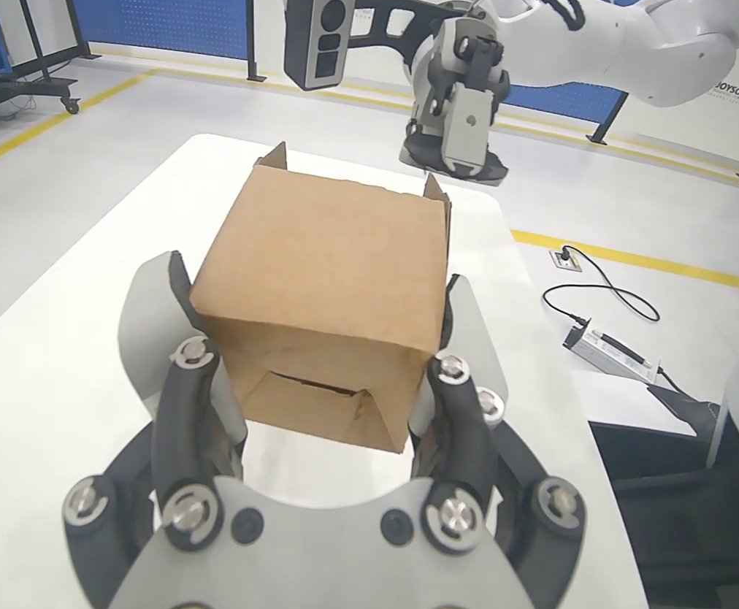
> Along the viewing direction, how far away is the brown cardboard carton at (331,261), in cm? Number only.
11.3
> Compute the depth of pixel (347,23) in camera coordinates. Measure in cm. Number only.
20.5
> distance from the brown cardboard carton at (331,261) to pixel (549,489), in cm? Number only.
8.0
